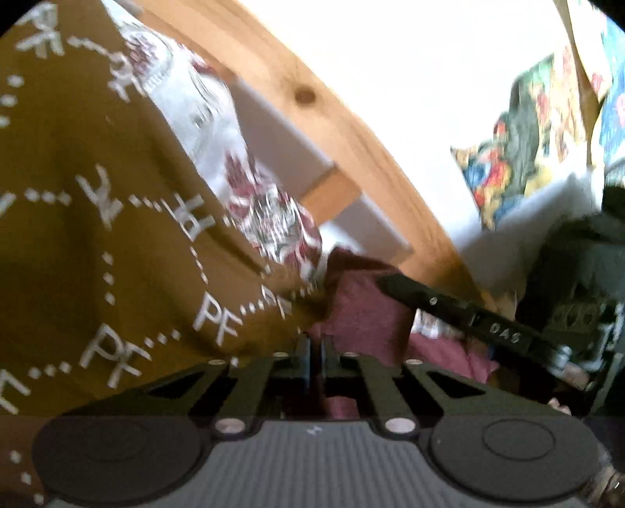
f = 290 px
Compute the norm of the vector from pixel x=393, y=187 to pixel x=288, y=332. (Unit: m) around 0.209 meters
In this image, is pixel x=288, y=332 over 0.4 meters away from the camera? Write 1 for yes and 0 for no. 0
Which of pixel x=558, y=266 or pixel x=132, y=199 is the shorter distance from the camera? pixel x=132, y=199
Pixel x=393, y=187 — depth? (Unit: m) around 0.319 meters
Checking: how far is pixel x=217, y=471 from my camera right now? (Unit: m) around 0.042 meters
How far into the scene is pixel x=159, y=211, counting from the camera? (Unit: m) around 0.141 meters
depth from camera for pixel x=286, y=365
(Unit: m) around 0.100 meters
